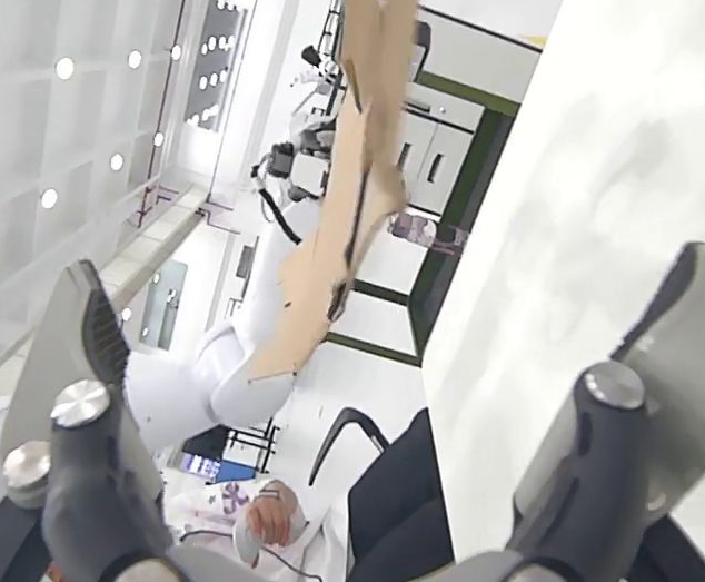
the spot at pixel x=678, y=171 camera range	0.35 meters
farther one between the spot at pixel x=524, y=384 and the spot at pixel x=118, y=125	the spot at pixel x=118, y=125
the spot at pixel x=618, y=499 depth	0.07 meters
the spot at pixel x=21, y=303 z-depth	5.81 meters
